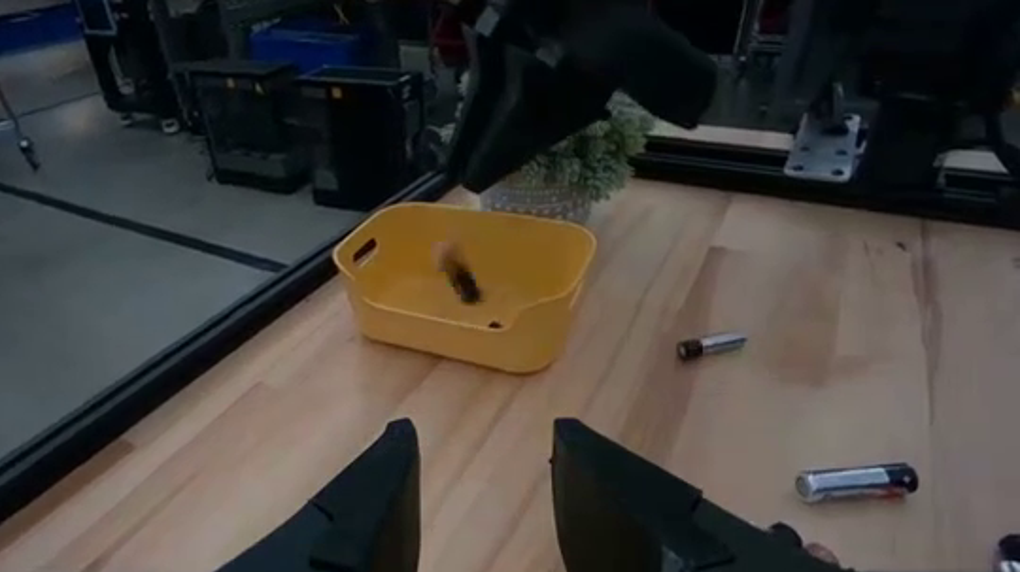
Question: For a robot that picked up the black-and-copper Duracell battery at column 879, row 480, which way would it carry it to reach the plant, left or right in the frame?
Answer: left

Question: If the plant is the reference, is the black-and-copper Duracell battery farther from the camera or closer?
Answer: closer

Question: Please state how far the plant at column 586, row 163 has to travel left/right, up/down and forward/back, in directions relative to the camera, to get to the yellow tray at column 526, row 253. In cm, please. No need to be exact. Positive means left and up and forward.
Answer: (5, -7, -2)

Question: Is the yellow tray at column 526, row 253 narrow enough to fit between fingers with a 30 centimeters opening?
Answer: yes

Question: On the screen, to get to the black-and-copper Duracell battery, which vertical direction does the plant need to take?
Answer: down

